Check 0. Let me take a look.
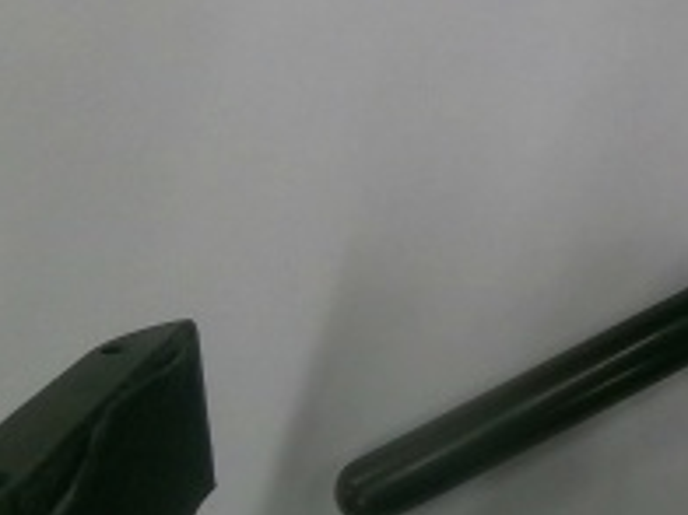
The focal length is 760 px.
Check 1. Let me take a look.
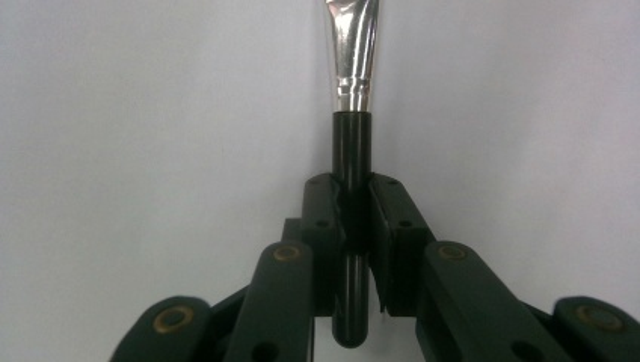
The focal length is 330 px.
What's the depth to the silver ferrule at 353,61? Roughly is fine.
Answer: Roughly 88 mm
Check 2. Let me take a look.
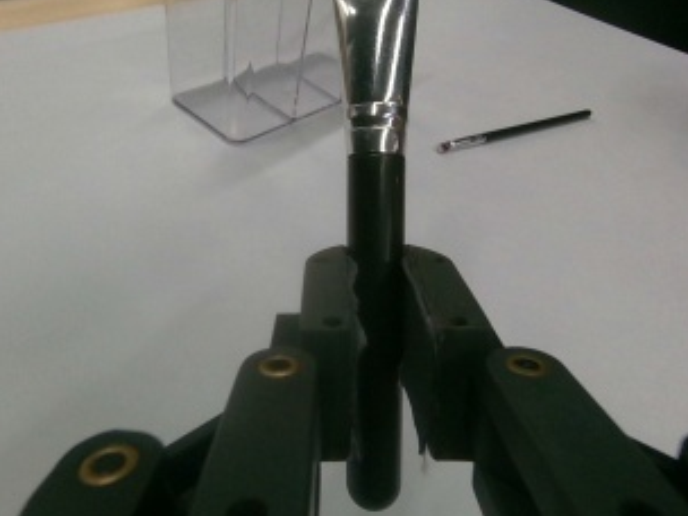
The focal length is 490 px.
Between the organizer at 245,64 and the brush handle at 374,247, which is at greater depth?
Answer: The organizer
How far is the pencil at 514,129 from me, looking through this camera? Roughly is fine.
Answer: Roughly 316 mm
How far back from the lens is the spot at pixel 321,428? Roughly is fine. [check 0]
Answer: Roughly 136 mm
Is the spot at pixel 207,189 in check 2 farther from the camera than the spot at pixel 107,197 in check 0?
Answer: Yes
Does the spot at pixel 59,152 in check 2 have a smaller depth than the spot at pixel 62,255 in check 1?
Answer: No
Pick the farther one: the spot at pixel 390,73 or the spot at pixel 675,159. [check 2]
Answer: The spot at pixel 675,159
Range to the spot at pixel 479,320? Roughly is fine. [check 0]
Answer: Roughly 134 mm
